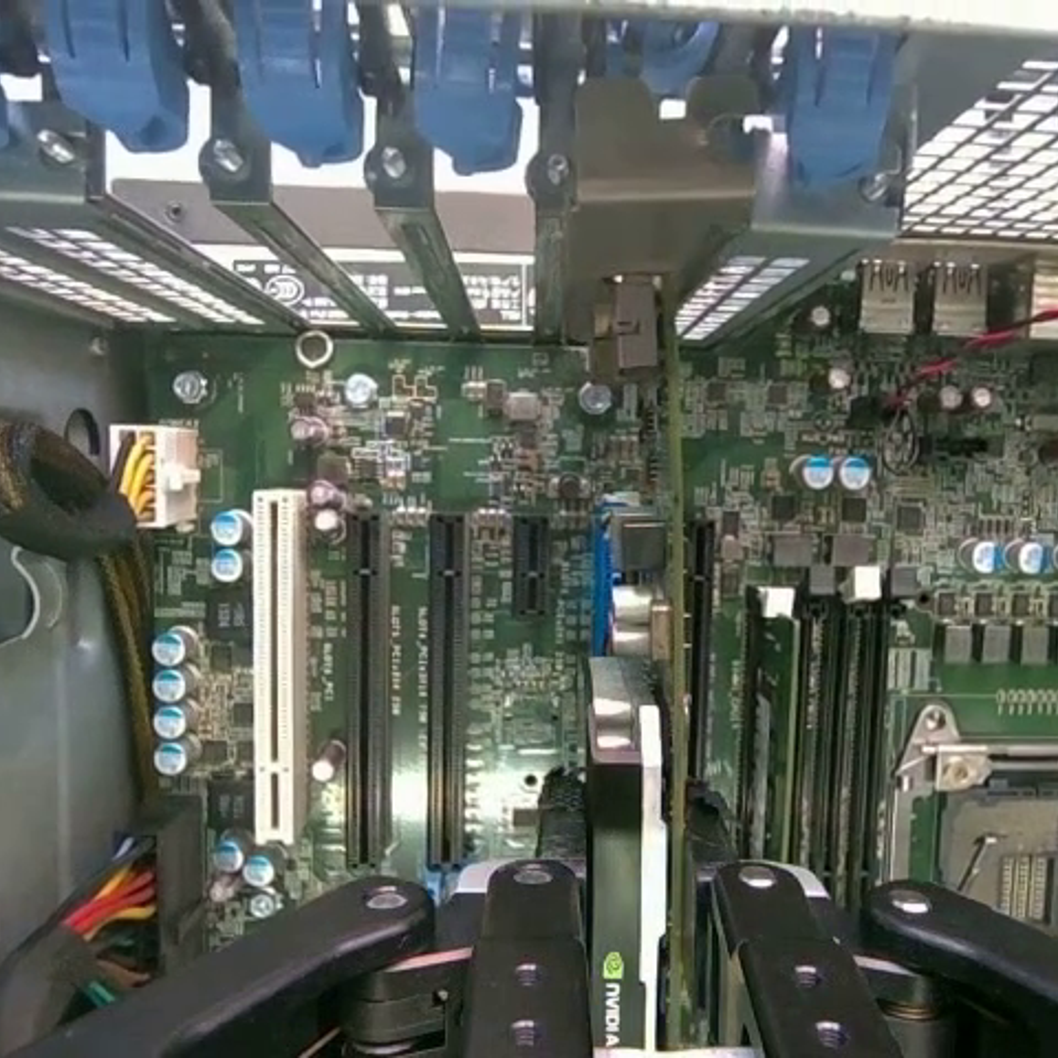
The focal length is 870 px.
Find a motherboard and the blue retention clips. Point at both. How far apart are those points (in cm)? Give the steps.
Motherboard: at (541, 441), depth ≈ 21.9 cm
Blue retention clips: at (457, 78), depth ≈ 9.4 cm
Difference in the image plane ≈ 2.6 cm
Depth difference = 21.9 − 9.4 = 12.5 cm
Distance = √(difference in the image plane² + depth difference²) = √(2.6² + 12.5²) = 12.8 cm
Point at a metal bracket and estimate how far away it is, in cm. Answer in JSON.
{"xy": [644, 219], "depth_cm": 11.5}
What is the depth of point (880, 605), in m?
0.214
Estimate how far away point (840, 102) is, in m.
0.096
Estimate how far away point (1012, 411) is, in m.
0.225
